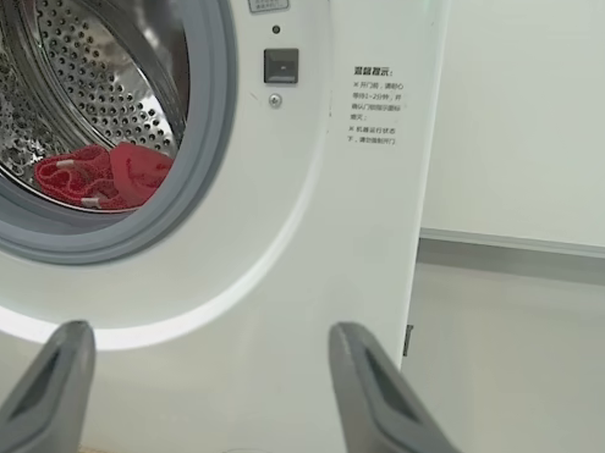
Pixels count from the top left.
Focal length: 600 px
How far does the camera sit from pixel <143, 412> (inches)? -> 20.0 inches
How far does the camera sit from pixel <322, 412> (inches)? -> 18.8 inches
Need depth of pixel <493, 238> from the camera. Give it in inches. -> 41.3 inches
Depth reading at pixel <215, 279> (inches)? -> 18.0 inches
